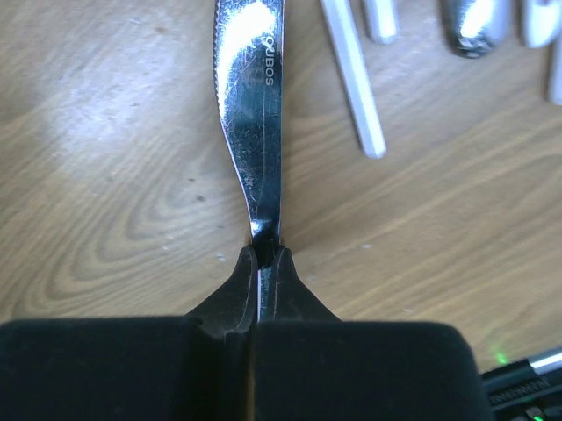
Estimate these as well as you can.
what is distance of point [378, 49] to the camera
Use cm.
11.0 centimeters
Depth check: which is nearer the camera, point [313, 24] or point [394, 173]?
point [313, 24]
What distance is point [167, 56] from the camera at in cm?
11.2 centimeters
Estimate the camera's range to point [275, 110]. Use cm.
11.5 centimeters
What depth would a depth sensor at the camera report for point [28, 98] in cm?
11.9 centimeters
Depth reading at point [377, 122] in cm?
12.2 centimeters
